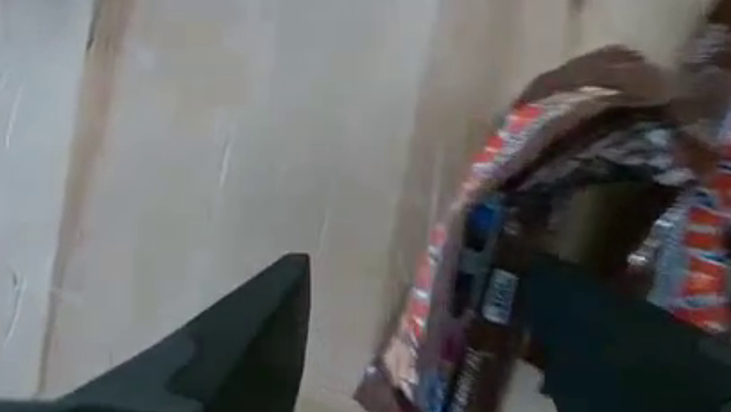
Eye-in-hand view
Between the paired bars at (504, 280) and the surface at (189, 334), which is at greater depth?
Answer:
The paired bars at (504, 280)
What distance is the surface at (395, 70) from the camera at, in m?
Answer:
0.131 metres
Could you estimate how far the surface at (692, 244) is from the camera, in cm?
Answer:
10.1 centimetres
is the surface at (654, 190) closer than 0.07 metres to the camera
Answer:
No
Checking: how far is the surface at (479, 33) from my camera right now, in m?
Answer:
0.128 metres
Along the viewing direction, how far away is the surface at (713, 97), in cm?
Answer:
9.8 centimetres
